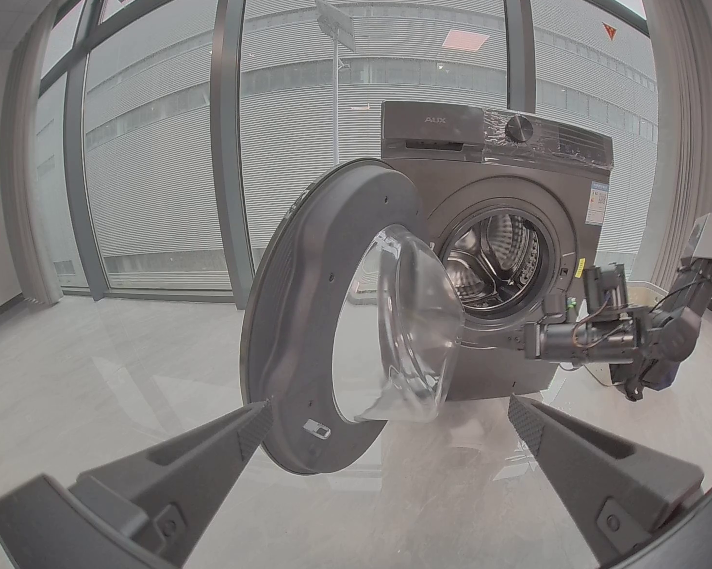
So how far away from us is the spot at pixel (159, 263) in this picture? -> 150 cm
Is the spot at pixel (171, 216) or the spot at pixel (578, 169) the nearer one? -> the spot at pixel (578, 169)
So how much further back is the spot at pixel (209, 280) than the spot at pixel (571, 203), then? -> 105 cm
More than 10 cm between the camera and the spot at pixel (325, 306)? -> yep
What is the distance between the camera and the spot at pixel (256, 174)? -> 126 cm
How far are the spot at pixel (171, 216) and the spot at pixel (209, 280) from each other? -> 47 cm
